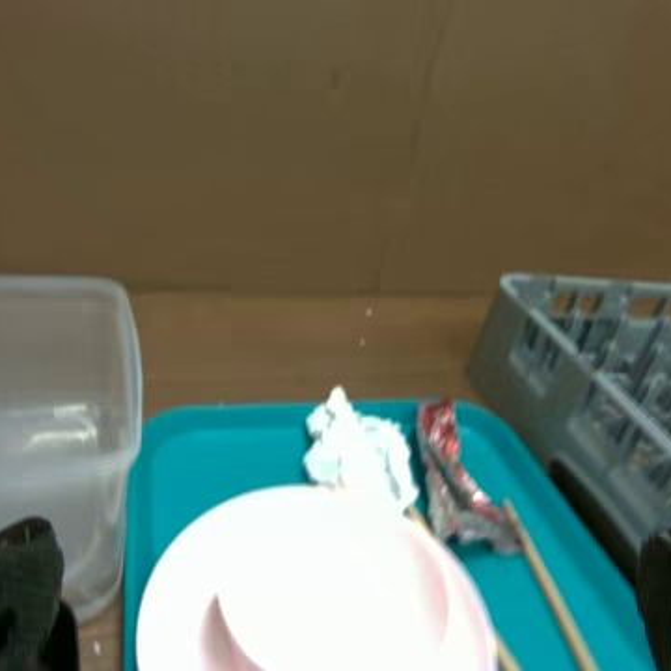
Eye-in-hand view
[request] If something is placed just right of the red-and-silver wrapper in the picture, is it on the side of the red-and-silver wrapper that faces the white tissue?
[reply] no
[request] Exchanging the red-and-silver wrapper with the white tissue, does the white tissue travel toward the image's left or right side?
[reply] right
